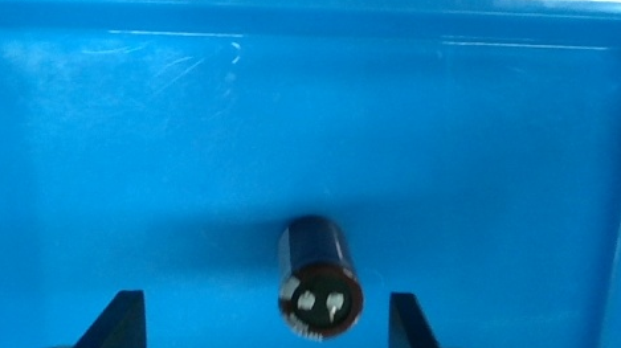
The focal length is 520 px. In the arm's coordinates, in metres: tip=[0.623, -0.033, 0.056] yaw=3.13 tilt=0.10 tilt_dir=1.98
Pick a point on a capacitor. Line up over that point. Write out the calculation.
Capacitor: pixel (322, 298)
Where the gripper would land: (268, 250)
Offset right in the picture ≈ 0.020 m
Offset up in the picture ≈ 0.004 m
Picture right, in the arm's axes = (cos(yaw), sin(yaw)) = (cos(3.13), sin(3.13)) = (-1.000, 0.012)
Picture up, in the arm's axes = (-sin(yaw), cos(yaw)) = (-0.012, -1.000)
Move = offset right × picture right + offset up × picture up = 0.020 × (-1.000, 0.012) + 0.004 × (-0.012, -1.000) = (-0.020, -0.004) m
New position = tip + move = (0.623, -0.033) + (-0.020, -0.004) = (0.603, -0.037) m
Length of the move = √((-0.020)² + (-0.004)²) = 0.02040 m
Lined up before the move (within 0.02 m)? 0.02040 ≥ 0.02, so no
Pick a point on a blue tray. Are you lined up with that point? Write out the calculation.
Blue tray: pixel (92, 130)
Where the gripper would land: (268, 250)
Offset right in the picture ≈ -0.071 m
Offset up in the picture ≈ 0.056 m
Picture right, in the arm's axes = (cos(yaw), sin(yaw)) = (cos(3.13), sin(3.13)) = (-1.000, 0.012)
Picture up, in the arm's axes = (-sin(yaw), cos(yaw)) = (-0.012, -1.000)
Move = offset right × picture right + offset up × picture up = -0.071 × (-1.000, 0.012) + 0.056 × (-0.012, -1.000) = (0.070, -0.057) m
New position = tip + move = (0.623, -0.033) + (0.070, -0.057) = (0.693, -0.090) m
Length of the move = √(0.070² + (-0.057)²) = 0.090 m
Lined up (within 0.02 m)? 0.090 ≥ 0.02, so no
